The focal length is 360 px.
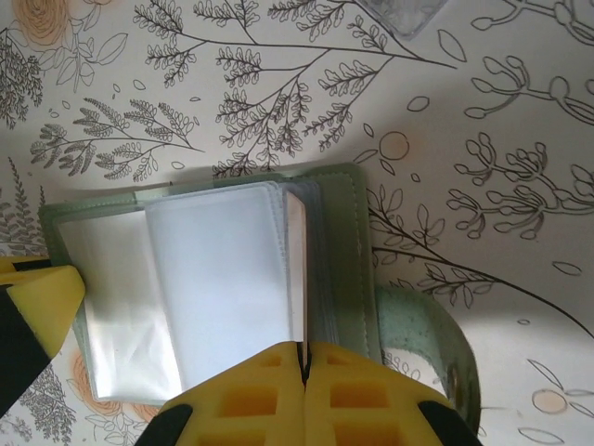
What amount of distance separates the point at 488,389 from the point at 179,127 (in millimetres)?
144

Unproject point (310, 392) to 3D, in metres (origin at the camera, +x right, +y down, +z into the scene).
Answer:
(0.002, 0.031, 0.066)

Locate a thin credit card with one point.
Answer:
(297, 269)

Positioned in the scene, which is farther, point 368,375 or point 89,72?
point 89,72

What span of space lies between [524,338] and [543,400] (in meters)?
0.020

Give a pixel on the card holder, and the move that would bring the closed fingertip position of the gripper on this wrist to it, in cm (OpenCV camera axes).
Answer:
(348, 242), offset (1.5, -2.9, 2.9)

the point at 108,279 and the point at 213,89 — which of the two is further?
the point at 108,279

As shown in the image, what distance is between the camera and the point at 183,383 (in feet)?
0.540

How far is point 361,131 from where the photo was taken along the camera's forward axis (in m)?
0.115

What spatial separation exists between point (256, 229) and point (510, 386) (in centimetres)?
9.8

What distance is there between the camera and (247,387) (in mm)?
70

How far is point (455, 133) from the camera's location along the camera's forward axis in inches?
4.10

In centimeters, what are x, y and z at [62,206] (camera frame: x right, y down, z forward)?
(-11.7, -0.8, 17.7)

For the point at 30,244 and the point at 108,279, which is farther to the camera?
the point at 30,244

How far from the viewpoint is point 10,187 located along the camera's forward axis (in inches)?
7.83

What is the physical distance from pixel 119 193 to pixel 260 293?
0.271ft

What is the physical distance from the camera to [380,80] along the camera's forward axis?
110 mm

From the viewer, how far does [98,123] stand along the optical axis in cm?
16.2

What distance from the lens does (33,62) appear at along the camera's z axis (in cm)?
17.2
